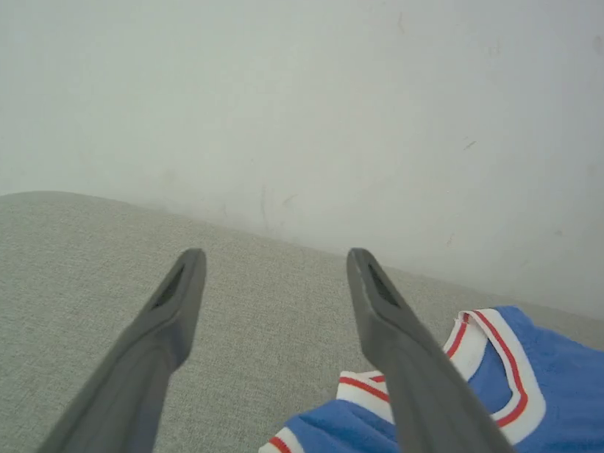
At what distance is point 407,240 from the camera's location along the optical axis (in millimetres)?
514

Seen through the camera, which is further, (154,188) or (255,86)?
(154,188)

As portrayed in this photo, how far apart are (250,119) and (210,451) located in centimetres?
38.5

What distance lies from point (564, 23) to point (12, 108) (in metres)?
0.708

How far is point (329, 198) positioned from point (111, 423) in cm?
45.8

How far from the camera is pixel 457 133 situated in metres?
0.436

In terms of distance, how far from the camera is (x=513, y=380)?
0.251 meters

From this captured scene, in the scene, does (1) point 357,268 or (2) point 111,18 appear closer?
(1) point 357,268

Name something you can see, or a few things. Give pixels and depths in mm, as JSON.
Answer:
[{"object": "pale wall", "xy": [292, 86], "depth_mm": 440}]

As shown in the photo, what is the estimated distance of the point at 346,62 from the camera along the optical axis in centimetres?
41.8

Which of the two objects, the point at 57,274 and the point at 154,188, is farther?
the point at 154,188

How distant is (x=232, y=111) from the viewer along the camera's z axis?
46.5 centimetres

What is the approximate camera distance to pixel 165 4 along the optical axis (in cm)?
41.5

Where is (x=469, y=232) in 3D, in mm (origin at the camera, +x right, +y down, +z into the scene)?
(227, 9, 495)

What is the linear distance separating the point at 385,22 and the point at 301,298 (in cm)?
31.0

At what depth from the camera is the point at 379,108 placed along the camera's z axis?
17.17 inches

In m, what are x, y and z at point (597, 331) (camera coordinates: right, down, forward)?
(0.299, 0.106, 0.360)

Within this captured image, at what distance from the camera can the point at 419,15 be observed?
38.5cm
